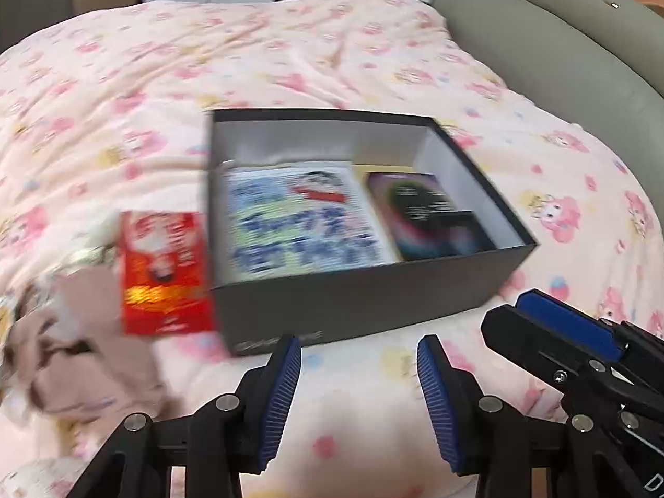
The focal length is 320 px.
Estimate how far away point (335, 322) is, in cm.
26.2
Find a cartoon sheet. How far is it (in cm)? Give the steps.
Location: (301, 218)
Endpoints: (230, 225), (374, 214)
Size in pixels = √((374 − 230)² + (225 − 214)²) = 144 px
Real size ≈ 15.3 cm
Depth = focal length × real size ÷ size in pixels = 320 × 15.3 ÷ 144 = 34.0 cm
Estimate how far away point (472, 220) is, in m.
0.365
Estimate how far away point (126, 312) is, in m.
0.218
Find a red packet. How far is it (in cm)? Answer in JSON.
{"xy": [165, 276], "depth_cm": 26.5}
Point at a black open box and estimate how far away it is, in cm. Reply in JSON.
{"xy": [374, 297], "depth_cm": 24.9}
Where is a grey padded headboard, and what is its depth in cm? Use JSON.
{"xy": [593, 93], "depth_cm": 54.9}
